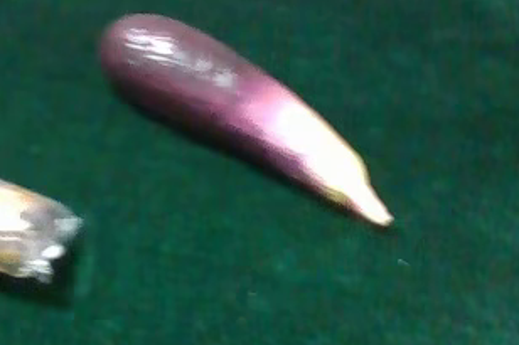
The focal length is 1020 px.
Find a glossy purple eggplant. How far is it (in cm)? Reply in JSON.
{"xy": [186, 76], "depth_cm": 50.6}
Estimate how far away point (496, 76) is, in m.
0.568
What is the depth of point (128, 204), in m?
0.496
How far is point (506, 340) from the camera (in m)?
0.452
